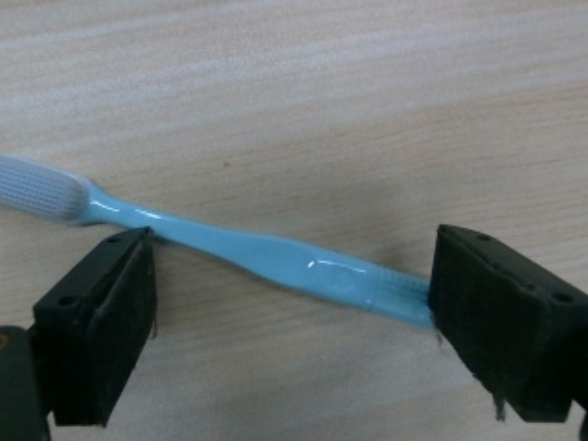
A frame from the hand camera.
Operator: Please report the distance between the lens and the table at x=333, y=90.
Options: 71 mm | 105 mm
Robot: 105 mm
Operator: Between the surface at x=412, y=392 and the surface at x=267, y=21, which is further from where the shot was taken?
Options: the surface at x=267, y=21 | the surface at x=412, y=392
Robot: the surface at x=412, y=392
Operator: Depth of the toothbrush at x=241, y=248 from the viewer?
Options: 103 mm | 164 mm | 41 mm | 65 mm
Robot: 103 mm
